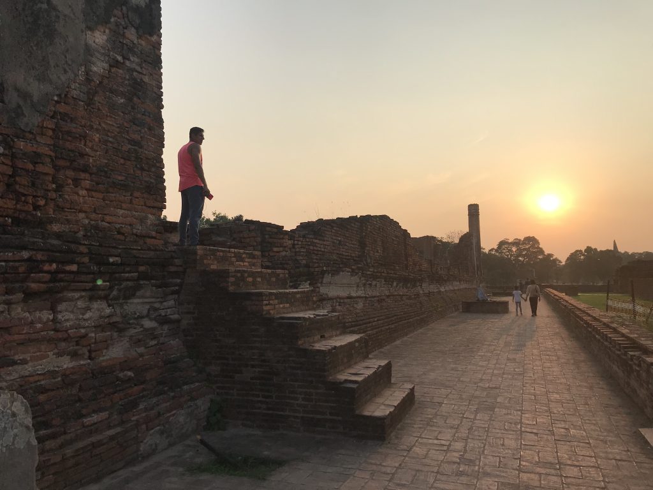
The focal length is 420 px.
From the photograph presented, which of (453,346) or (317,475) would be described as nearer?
(317,475)

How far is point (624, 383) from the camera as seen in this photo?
557 cm

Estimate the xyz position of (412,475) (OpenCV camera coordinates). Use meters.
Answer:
(0.67, 1.79, 3.30)

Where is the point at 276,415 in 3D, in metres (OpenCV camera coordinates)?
(-0.51, 1.73, 4.30)

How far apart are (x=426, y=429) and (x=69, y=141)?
4346 millimetres

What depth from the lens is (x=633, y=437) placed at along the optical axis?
159 inches

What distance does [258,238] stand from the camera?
6.73 meters

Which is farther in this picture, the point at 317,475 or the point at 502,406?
the point at 502,406

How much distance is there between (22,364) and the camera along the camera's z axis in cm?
303

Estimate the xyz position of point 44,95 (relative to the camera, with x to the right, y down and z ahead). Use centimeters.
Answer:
(-235, -124, 352)

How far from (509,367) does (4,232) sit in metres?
7.26

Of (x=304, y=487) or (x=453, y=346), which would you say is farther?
(x=453, y=346)

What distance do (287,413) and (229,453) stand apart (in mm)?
715

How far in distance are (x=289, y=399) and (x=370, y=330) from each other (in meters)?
5.03

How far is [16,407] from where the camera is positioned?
2527 millimetres

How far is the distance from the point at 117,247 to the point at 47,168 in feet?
2.88

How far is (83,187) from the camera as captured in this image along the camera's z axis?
3.81m

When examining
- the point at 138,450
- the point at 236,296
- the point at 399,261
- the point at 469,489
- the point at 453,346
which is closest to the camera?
the point at 469,489

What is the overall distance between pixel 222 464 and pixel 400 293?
8.87 metres

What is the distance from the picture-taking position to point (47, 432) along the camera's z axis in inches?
118

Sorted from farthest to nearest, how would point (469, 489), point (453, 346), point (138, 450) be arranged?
point (453, 346), point (138, 450), point (469, 489)

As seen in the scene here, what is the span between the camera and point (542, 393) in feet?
18.4

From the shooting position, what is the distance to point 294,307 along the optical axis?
5.12 meters
